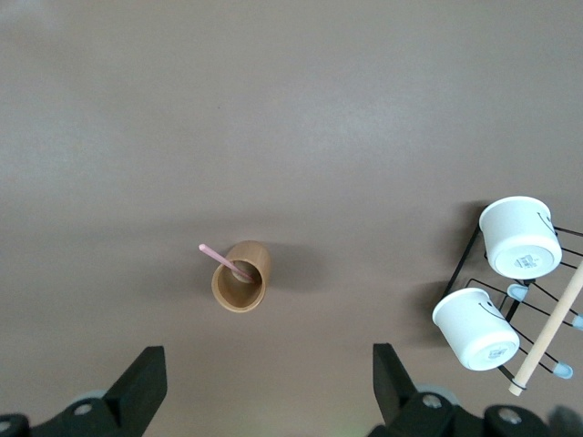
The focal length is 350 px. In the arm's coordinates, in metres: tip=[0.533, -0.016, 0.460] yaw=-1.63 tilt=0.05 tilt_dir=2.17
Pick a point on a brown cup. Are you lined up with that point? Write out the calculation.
Brown cup: at (240, 295)
Spot straight below the gripper: (296, 215)
Error right in the image ~ -0.091 m
Error up in the image ~ -0.120 m
Image right, in the arm's axes = (cos(yaw), sin(yaw)) = (cos(-1.63), sin(-1.63)) = (-0.059, -0.998)
Image up, in the arm's axes = (-sin(yaw), cos(yaw)) = (0.998, -0.059)
Move = error right * image right + error up * image up = -0.091 * (-0.059, -0.998) + (-0.120) * (0.998, -0.059) = (-0.114, 0.098) m
Target = tip + move = (0.533, -0.016) + (-0.114, 0.098) = (0.419, 0.082) m
Distance to move = sqrt((-0.114)**2 + 0.098**2) = 0.150 m
Lined up (within 0.02 m)? 0.150 >= 0.02, so no
